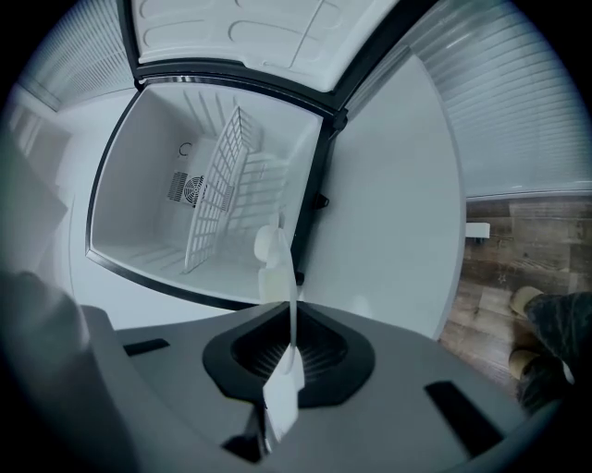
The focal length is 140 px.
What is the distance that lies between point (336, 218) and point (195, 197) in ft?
1.300

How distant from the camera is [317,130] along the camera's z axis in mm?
240

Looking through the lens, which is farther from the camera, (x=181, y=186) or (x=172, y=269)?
(x=181, y=186)

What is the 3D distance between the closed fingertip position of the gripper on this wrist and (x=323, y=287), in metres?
0.116

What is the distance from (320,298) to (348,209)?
5.63 inches

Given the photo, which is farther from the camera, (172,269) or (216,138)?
(216,138)

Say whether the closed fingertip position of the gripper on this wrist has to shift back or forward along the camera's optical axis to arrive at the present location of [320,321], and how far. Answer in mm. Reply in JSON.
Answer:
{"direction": "back", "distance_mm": 34}

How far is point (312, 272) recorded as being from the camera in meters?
0.251

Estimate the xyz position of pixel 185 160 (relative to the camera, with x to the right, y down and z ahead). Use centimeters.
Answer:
(-34.6, -23.4, 34.1)

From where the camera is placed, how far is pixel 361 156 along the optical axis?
184mm

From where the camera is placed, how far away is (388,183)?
133 millimetres

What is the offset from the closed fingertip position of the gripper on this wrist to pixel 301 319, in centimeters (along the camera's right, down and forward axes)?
(1.1, 0.9, -1.3)

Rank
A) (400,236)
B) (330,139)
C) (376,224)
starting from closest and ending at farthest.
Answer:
(400,236), (376,224), (330,139)

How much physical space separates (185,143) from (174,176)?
4.52 inches

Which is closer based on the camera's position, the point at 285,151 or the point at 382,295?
the point at 382,295

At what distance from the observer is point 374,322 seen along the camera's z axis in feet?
0.216

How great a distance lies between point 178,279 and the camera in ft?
0.645

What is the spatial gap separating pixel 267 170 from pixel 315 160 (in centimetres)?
23.0

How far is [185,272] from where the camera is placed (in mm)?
221

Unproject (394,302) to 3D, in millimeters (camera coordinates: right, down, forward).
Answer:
(83, 57, 97)

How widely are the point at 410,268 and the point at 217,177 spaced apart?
36.2 cm

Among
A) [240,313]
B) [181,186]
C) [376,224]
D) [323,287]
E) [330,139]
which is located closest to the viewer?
[240,313]

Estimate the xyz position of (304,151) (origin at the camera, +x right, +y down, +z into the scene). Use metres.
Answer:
(0.019, -0.176, 0.273)

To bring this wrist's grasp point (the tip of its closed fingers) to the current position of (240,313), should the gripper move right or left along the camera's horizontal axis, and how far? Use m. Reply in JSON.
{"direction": "left", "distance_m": 0.028}

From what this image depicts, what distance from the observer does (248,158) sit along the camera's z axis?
0.400m

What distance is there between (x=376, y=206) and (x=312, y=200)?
121 mm

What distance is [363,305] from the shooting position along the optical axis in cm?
12.8
